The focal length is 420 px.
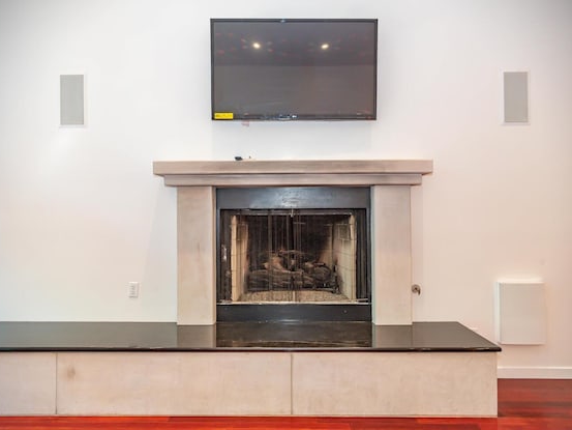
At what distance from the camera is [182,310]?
2.86 meters

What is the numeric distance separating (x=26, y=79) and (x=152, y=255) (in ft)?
5.03

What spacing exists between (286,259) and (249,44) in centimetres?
151

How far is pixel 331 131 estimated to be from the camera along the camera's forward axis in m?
2.97

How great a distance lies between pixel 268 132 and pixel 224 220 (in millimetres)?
696

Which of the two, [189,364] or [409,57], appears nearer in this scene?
[189,364]

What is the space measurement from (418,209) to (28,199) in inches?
109

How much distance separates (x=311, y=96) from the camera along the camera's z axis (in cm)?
288

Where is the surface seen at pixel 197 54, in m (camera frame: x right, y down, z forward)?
(-0.63, -1.13, 2.97)

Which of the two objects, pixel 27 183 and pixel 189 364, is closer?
pixel 189 364

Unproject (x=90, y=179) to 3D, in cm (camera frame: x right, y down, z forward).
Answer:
(-139, -25, 298)

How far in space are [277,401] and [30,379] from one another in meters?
1.42

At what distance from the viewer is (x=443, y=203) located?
297 cm

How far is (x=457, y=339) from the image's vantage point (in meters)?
2.53

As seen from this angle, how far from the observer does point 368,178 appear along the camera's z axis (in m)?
2.83

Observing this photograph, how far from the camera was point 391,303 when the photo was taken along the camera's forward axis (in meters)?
2.85

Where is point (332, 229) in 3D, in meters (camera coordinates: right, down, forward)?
(0.34, 0.10, 3.04)

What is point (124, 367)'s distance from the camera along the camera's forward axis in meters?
2.39

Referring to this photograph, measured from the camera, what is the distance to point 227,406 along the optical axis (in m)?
2.37

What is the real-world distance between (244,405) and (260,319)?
68cm
